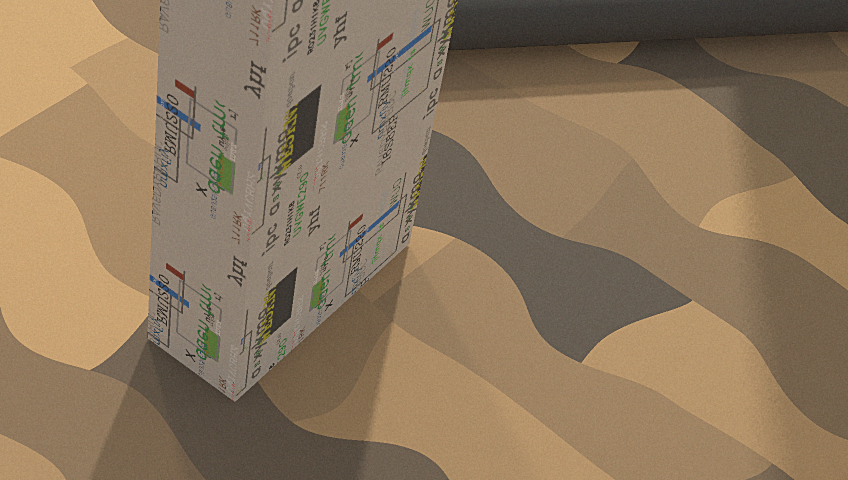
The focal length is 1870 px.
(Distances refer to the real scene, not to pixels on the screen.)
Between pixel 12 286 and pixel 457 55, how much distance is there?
189 mm

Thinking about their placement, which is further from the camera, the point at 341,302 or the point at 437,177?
the point at 437,177

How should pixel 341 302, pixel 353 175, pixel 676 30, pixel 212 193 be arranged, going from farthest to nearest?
1. pixel 676 30
2. pixel 341 302
3. pixel 353 175
4. pixel 212 193

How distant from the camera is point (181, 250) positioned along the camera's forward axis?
1.749ft

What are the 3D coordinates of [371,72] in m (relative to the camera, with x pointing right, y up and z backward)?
(-0.014, 0.046, -0.512)

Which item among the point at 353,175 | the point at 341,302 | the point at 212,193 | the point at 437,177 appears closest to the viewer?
the point at 212,193

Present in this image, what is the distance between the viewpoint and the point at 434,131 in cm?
65.1

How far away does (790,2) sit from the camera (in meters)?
0.690

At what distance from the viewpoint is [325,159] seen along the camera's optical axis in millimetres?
519

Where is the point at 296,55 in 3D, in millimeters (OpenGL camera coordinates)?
(-32, 46, -468)

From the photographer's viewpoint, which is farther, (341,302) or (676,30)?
(676,30)

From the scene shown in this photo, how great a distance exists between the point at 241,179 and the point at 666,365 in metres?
0.172

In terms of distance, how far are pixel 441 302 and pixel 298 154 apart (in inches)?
4.53

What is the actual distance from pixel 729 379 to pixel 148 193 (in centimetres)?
19.9

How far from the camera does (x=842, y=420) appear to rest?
1.942 feet

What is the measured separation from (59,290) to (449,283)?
0.409 feet

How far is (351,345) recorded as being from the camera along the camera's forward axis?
1.919 feet

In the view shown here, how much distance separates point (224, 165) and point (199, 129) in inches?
0.46

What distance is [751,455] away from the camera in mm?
578

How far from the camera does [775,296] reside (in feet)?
2.042

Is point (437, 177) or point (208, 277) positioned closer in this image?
point (208, 277)

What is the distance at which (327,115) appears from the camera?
19.83 inches

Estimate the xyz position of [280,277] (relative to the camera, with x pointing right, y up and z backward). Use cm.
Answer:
(-4.1, -1.1, -53.9)
